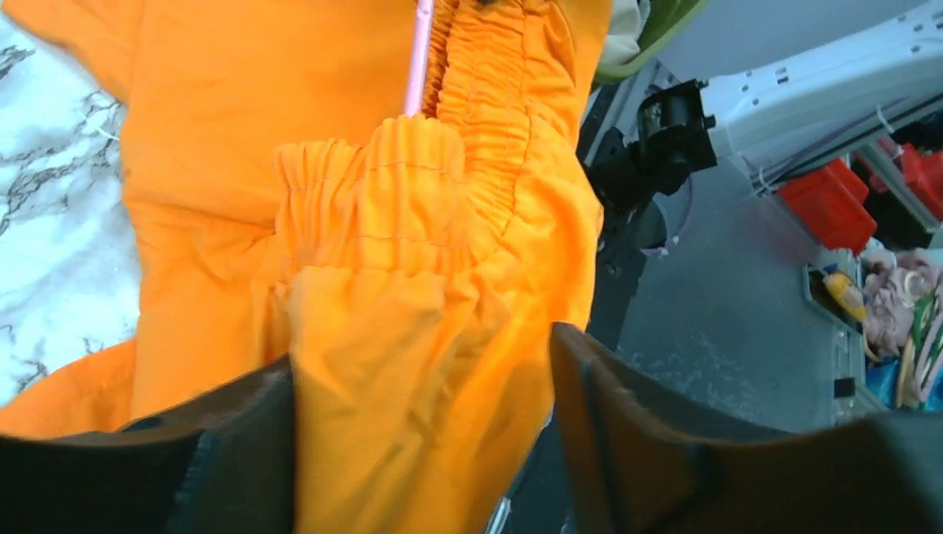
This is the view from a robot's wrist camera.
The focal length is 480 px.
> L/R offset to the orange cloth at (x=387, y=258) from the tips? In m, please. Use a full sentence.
Seen from the wrist camera, the orange cloth at (x=387, y=258) is offset from the fingertips by 0.015 m to the left.
